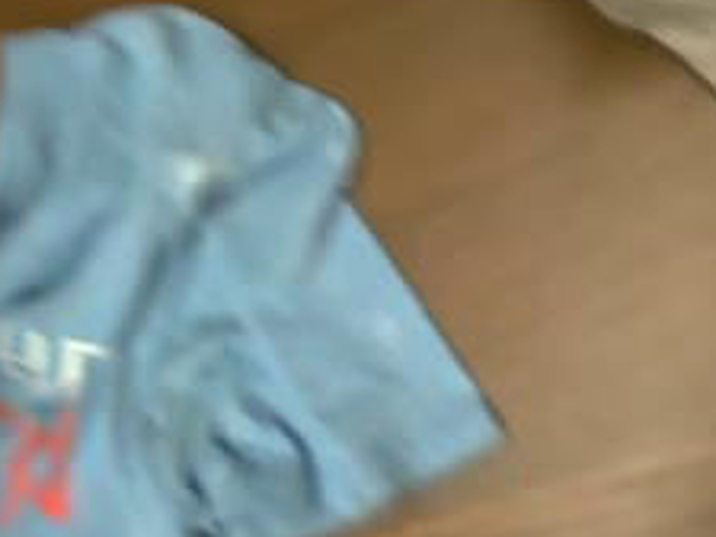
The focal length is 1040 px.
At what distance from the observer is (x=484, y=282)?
39.9cm

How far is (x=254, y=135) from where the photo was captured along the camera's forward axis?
44.2cm

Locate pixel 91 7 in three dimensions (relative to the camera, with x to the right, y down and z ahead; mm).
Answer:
(-117, -118, 487)

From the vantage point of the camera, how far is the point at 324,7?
1.448 feet

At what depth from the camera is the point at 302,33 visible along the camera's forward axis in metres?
0.444

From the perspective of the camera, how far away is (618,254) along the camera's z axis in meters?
0.380

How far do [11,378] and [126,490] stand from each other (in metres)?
0.075

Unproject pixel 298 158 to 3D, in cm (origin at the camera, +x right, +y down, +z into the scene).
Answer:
(-2.2, -4.6, 43.6)

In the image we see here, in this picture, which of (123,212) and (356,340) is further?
(123,212)

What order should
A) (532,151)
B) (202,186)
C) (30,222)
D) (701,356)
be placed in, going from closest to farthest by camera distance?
(701,356), (532,151), (202,186), (30,222)

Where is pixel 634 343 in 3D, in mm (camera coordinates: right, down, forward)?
(103, 28, 374)

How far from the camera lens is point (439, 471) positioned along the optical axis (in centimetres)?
39.6

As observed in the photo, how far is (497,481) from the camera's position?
0.387 metres

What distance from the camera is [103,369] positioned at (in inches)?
18.03

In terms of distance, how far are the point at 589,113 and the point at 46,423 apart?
0.263 metres

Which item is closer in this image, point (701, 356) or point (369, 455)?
point (701, 356)

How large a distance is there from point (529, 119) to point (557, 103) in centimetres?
1.3

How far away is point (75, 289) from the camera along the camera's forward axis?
0.469 meters

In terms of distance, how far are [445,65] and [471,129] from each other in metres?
0.029

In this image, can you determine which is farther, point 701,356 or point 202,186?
point 202,186

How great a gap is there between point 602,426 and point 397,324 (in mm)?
89

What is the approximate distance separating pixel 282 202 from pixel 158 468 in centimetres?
11.9

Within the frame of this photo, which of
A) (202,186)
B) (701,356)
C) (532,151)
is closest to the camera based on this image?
(701,356)
